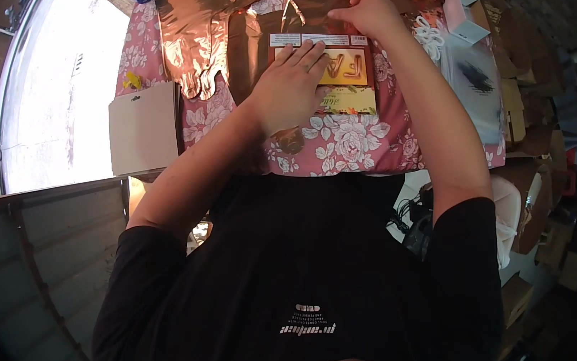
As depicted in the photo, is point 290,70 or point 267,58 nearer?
point 290,70

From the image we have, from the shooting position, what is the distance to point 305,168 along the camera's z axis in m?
0.387

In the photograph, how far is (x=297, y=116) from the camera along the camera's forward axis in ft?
1.057

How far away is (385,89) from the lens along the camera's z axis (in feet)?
1.185

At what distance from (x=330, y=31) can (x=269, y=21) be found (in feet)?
0.404

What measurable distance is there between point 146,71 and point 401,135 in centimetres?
54.6

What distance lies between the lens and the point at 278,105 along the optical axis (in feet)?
0.994

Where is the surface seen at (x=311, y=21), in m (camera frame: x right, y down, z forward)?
(0.047, -0.309, 0.346)

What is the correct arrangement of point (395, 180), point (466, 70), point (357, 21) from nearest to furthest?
point (357, 21) < point (466, 70) < point (395, 180)

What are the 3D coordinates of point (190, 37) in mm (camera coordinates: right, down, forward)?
(-204, -289, 349)

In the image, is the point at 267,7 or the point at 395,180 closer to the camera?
the point at 267,7

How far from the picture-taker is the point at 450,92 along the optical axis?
0.224 m

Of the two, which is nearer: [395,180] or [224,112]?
[224,112]

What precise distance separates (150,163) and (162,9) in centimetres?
38.0

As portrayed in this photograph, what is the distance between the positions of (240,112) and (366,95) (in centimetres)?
22.4

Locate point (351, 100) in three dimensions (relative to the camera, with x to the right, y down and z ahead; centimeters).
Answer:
(11.2, -14.0, 36.0)

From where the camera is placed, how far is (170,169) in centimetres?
29.1

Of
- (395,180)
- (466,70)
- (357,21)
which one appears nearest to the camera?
(357,21)

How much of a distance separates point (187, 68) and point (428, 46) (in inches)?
19.51

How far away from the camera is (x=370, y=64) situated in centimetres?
34.6

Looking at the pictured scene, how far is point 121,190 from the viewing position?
1.160 metres

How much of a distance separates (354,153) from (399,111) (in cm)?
12.4

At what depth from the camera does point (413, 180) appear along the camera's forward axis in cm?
76.1
